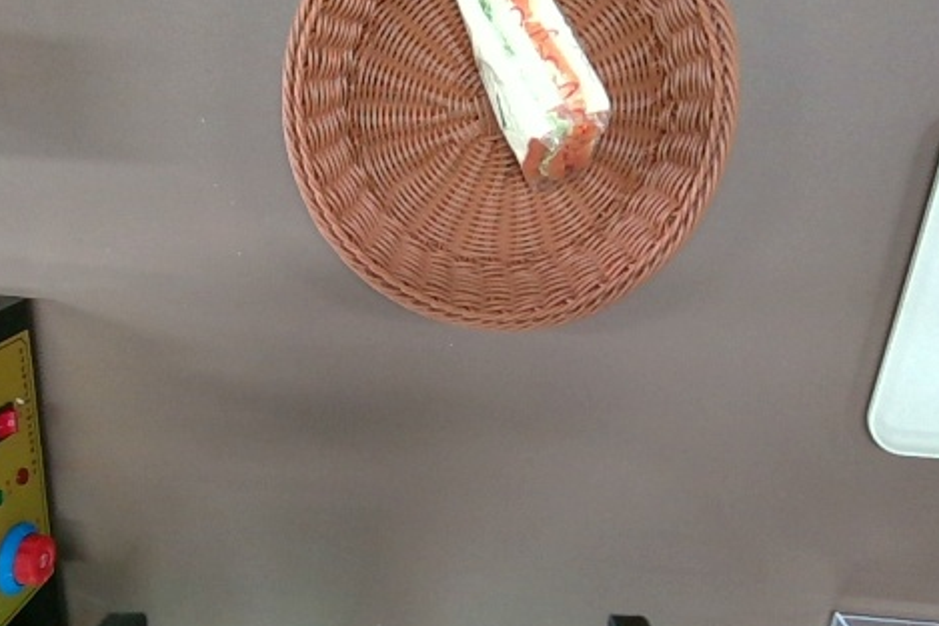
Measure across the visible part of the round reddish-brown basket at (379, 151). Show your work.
True size ≈ 29.1 cm
Edges: (283, 109), (735, 109)
Size in the image = 735 − 283 = 452 px
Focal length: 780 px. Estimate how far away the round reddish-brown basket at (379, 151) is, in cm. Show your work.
Depth = focal length × true size ÷ size in the image = 780 × 29.1 ÷ 452 = 50.2 cm
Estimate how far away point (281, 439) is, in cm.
65.4
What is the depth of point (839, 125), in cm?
54.1
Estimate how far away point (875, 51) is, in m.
0.523
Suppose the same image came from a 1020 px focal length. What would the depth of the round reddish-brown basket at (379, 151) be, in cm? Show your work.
Depth = focal length × true size ÷ size in the image = 1020 × 29.1 ÷ 452 = 65.7 cm
